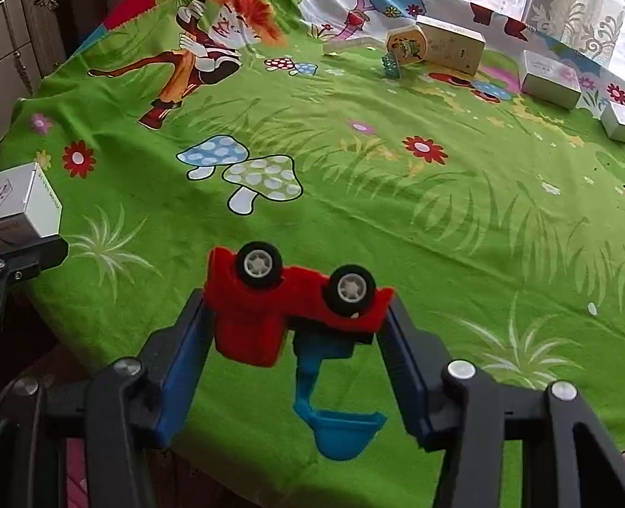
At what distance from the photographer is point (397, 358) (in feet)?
0.311

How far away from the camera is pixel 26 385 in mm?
65

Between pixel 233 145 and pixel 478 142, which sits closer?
pixel 233 145

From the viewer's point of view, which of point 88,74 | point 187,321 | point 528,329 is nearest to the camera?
point 187,321

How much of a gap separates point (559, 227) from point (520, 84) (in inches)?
10.97

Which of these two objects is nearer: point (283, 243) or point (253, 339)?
point (253, 339)

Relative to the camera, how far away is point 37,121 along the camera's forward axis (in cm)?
22.9

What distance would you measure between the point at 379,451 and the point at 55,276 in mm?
205

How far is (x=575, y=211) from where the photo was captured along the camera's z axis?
26.2 cm

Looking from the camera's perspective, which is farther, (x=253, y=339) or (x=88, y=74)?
(x=88, y=74)

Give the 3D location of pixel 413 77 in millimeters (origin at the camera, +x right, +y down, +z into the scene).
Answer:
(121, -203, 383)

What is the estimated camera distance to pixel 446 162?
283 millimetres

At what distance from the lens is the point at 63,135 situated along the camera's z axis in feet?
0.786

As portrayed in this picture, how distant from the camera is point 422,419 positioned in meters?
0.073

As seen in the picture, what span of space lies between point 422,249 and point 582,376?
0.453ft

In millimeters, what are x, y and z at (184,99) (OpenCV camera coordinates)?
(-123, -146, 315)

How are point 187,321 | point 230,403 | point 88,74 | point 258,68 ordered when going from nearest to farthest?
point 187,321, point 230,403, point 88,74, point 258,68

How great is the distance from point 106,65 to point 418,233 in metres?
0.325

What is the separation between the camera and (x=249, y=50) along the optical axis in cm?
38.6

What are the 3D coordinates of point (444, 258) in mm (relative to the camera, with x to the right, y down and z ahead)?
(83, 5, 222)

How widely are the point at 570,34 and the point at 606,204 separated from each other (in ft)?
1.142

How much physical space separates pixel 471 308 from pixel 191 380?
0.167 m

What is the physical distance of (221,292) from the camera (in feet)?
0.324
